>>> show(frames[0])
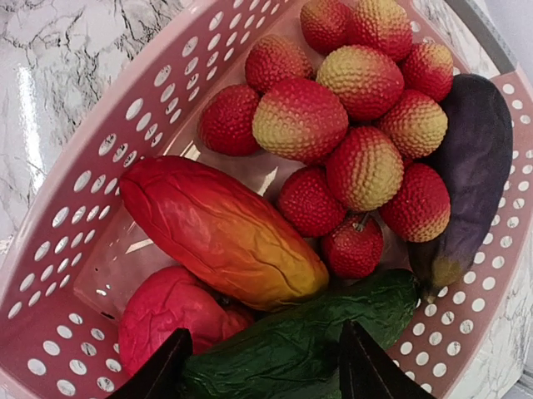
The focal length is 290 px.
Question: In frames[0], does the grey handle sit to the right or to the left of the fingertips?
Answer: Right.

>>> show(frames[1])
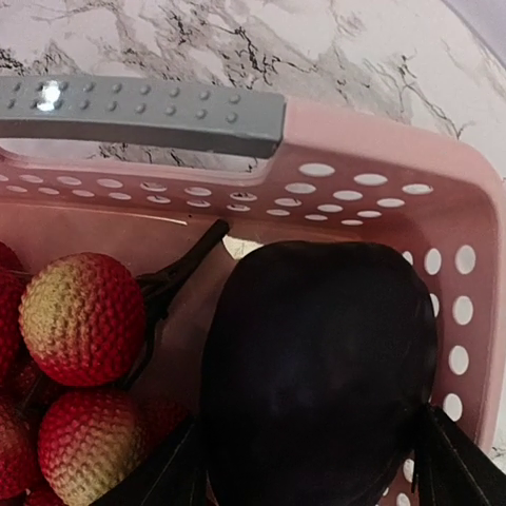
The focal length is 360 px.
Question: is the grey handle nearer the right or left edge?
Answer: Left.

